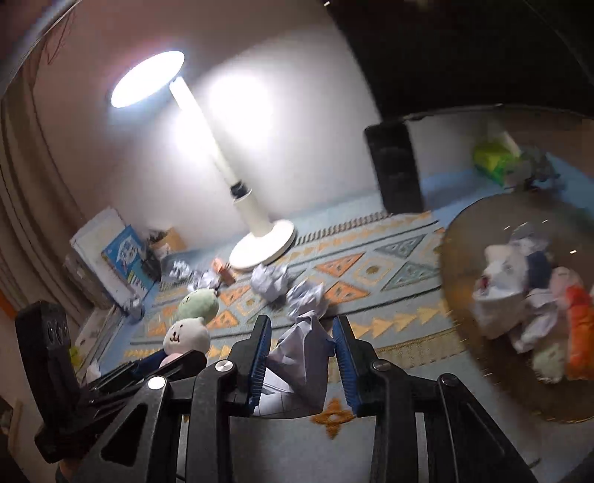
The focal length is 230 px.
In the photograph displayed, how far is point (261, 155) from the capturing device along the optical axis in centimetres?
45.3

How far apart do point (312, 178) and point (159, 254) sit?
0.452 m

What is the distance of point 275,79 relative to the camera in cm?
34.2

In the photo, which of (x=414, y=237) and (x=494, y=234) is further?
(x=414, y=237)

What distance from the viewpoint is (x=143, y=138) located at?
1.405ft

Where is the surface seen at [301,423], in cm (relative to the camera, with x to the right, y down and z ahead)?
(0.2, 15.2, 17.9)

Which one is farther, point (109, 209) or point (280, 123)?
point (109, 209)

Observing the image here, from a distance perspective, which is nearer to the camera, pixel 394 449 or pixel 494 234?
pixel 394 449

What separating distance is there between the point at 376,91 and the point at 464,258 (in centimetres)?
27.4

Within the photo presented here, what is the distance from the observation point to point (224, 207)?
1.772ft

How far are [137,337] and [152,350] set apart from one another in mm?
117

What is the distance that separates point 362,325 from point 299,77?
0.446 m

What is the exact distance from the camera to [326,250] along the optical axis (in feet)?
1.247

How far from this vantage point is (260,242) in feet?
1.560

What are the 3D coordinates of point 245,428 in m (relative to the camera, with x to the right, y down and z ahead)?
(-0.058, 0.176, 0.193)

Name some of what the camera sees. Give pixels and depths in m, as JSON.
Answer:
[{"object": "crumpled white paper ball", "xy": [301, 364], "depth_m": 0.102}, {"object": "toy", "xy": [191, 327], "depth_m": 0.175}, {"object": "bin", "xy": [460, 260], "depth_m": 0.181}]

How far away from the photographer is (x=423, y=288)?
237 mm

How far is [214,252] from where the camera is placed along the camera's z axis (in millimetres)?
592
